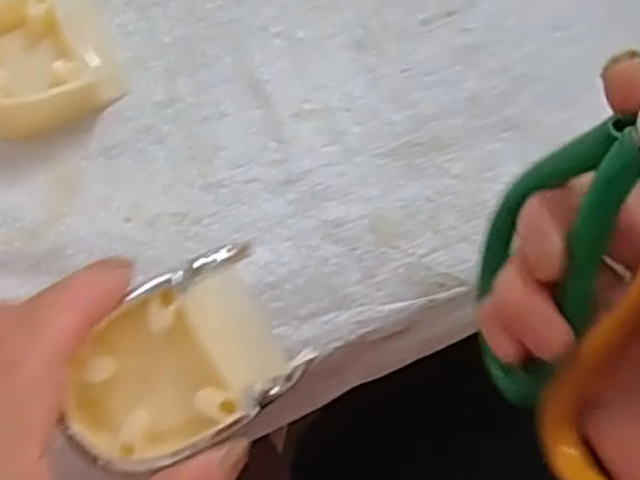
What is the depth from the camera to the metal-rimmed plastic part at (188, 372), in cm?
20.8
